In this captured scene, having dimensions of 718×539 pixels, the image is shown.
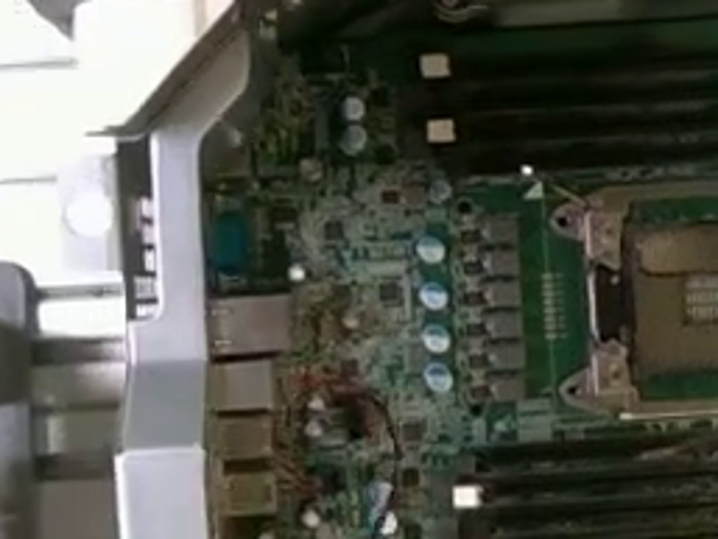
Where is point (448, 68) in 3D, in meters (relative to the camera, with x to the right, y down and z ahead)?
(0.028, -0.064, 0.355)

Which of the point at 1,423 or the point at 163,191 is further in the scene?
the point at 1,423

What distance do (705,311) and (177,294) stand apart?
0.660 feet

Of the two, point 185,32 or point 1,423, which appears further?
point 1,423

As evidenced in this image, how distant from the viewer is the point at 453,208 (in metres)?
0.363

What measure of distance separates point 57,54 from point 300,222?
10.6cm

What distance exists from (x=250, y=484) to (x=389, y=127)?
0.406ft

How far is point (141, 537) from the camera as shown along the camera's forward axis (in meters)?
0.207

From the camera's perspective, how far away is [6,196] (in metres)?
0.381

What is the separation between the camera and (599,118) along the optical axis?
36.2cm

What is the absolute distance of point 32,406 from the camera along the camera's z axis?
38.0 cm

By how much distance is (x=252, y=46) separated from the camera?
233mm

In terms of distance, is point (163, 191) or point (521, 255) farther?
point (521, 255)

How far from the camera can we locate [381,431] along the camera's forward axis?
0.361m

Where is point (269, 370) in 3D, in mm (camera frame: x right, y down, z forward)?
(-27, 31, 335)

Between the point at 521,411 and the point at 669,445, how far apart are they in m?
0.050

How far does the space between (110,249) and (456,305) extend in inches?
6.32

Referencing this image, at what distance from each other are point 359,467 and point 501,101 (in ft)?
0.421

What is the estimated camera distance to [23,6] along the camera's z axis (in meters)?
0.382

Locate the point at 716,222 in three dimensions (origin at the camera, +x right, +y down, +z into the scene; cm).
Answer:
(11.6, -1.5, 36.0)

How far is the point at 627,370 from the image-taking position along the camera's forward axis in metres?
0.358
